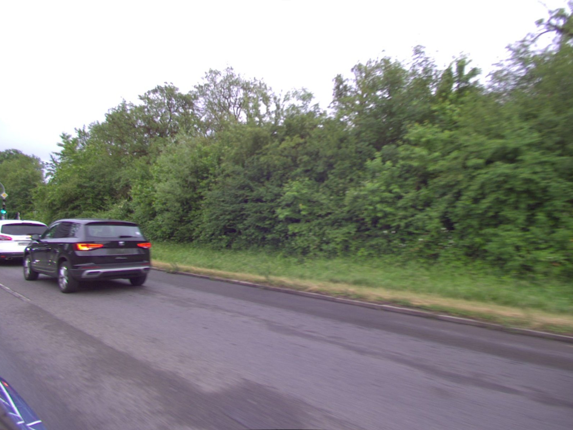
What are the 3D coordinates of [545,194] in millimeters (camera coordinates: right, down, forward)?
(6087, -474, 8359)

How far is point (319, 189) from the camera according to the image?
1364 cm

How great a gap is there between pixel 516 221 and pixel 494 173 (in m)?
1.30

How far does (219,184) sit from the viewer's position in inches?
677

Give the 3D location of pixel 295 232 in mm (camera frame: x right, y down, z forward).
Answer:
(326, 607, 12819)

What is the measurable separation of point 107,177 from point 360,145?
21059mm

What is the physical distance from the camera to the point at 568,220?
7.58 m

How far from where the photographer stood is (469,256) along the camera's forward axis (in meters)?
9.41

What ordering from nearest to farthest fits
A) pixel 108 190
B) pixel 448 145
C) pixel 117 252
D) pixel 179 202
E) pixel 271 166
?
pixel 117 252
pixel 448 145
pixel 271 166
pixel 179 202
pixel 108 190

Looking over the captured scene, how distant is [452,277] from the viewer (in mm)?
8851

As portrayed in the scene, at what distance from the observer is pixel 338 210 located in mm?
12401

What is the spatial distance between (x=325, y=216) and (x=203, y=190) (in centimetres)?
735

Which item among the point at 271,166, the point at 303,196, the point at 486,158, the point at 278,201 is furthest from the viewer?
the point at 278,201

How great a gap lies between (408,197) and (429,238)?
5.84ft

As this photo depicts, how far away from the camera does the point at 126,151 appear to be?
35608 mm

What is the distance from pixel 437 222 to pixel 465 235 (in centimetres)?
79

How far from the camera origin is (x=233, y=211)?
48.4ft

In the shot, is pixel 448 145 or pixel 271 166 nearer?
pixel 448 145

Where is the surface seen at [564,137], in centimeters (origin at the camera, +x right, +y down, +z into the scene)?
(668, -180, 856)

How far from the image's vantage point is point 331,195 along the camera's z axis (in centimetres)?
1274

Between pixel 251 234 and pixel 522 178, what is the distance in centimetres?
911

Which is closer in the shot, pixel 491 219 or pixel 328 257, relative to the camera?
pixel 491 219

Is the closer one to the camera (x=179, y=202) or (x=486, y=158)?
(x=486, y=158)
